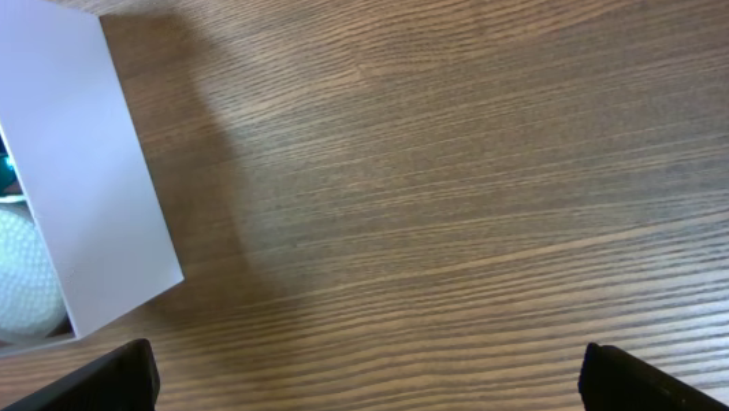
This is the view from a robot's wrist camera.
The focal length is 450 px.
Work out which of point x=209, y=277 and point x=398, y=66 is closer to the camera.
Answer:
point x=398, y=66
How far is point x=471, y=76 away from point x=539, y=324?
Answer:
~157 millimetres
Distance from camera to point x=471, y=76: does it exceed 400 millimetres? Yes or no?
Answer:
no
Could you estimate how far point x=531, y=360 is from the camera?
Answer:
~279 millimetres
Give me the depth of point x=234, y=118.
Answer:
~292 millimetres
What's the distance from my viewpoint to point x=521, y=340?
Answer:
~277 millimetres
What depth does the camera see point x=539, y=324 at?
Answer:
~273 millimetres
